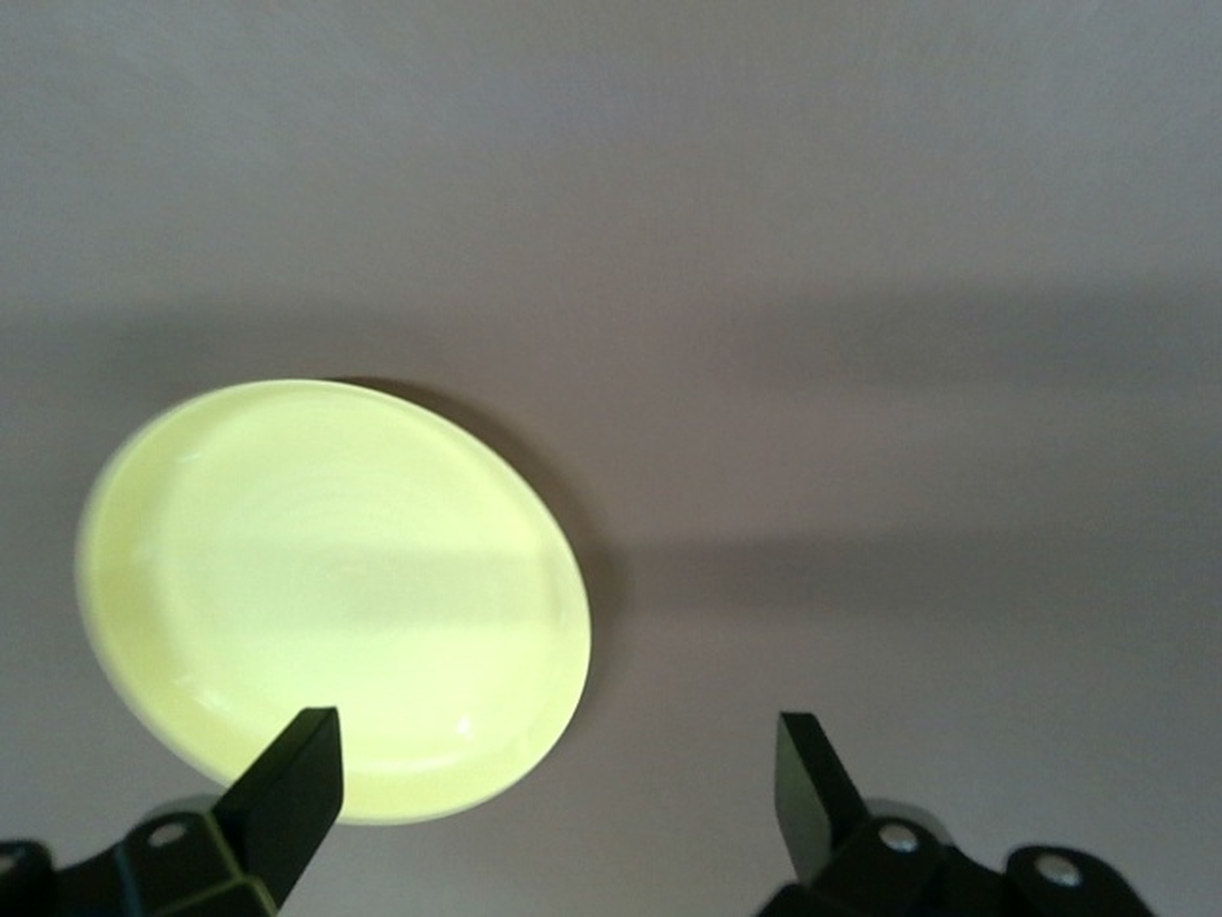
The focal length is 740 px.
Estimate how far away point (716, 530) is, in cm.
26.8
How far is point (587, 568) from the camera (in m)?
0.277
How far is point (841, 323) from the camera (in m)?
0.240
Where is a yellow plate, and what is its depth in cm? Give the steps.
Position in the image: (298, 545)
Endpoints: (84, 519), (586, 676)
Size in the image = √((586 - 84)² + (676 - 519)²) = 526 px
Actual size ≈ 18.9 cm
Depth = focal length × actual size / size in the image = 740 × 18.9 / 526 = 26.6 cm
